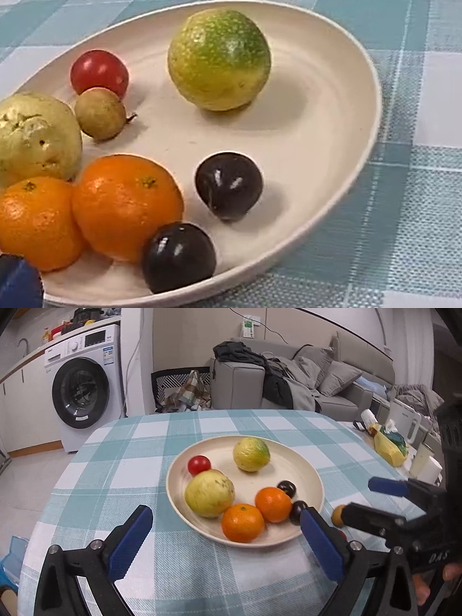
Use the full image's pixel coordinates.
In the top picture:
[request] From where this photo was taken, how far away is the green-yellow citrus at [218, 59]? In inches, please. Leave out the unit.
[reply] 8.8
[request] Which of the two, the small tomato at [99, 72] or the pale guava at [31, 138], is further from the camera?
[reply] small tomato
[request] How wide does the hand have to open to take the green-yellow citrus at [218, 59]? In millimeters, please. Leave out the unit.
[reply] 47
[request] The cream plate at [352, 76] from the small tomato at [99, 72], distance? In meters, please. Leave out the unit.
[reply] 0.129
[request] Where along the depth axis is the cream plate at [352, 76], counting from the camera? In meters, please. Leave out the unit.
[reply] 0.231
